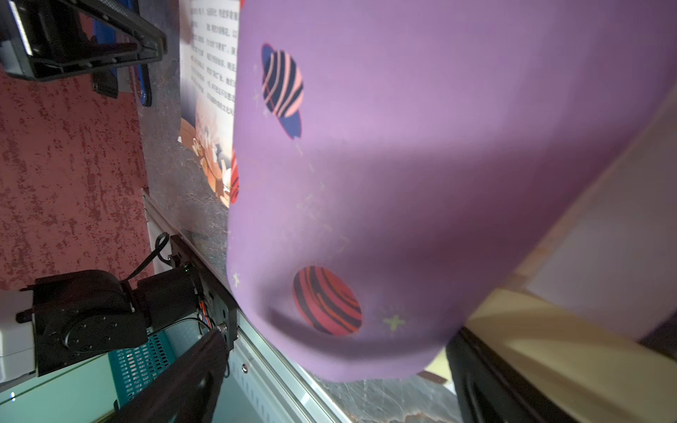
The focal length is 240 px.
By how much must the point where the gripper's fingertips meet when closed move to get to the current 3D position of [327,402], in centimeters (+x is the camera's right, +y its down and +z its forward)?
(-0.6, 9.3, 9.3)

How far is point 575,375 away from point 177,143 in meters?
0.40

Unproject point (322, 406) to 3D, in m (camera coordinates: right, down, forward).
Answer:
(-0.009, 0.152, 0.195)

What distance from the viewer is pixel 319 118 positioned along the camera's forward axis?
0.251 feet

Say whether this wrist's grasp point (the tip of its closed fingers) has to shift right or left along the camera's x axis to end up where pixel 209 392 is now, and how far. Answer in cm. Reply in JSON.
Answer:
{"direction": "left", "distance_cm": 4.5}

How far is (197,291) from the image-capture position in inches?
12.15

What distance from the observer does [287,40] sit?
0.08 meters

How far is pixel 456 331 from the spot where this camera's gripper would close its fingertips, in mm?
49

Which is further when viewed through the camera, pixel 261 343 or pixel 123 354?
pixel 123 354

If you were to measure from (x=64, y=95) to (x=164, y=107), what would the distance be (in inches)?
9.60

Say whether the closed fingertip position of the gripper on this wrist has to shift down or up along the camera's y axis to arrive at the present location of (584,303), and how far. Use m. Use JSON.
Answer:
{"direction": "up", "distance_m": 0.021}

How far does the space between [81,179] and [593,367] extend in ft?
2.24

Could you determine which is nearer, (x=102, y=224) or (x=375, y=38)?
(x=375, y=38)

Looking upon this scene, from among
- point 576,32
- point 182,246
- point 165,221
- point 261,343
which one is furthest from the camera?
point 165,221

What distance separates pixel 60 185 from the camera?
1.413ft

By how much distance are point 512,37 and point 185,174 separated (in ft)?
1.16

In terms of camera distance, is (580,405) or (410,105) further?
(580,405)

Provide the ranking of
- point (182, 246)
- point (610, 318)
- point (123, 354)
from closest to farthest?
point (610, 318) < point (182, 246) < point (123, 354)

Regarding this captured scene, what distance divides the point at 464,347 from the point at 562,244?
0.151 ft

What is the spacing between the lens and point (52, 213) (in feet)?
1.43

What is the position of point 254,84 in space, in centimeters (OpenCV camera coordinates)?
(-3.1, -4.5, 9.3)

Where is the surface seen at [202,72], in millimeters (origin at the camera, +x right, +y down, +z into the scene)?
(-103, -99, 186)

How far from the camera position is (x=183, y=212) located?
0.35 meters

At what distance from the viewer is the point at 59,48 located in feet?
0.54

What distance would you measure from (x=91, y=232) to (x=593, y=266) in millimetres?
706

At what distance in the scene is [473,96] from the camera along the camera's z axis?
0.06 m

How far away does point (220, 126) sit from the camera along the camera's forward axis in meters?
0.17
